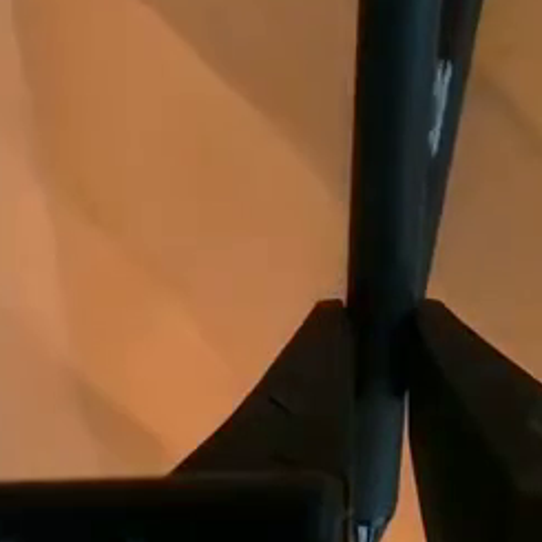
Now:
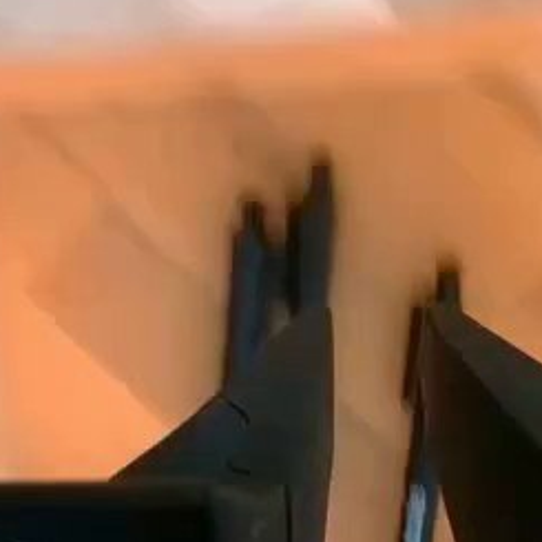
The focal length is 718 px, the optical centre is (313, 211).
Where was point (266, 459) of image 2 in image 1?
on the gripper
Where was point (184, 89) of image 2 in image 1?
out of view
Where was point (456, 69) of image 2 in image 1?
out of view
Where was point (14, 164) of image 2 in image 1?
out of view
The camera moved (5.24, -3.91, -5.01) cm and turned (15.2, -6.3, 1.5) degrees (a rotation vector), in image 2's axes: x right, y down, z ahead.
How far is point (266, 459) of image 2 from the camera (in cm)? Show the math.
Match in image 1: it moves with the camera, so can't triangulate
Depth ~ 6.1 cm
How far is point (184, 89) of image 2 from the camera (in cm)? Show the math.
Match in image 1: out of view, so can't triangulate
Depth ~ 19.5 cm
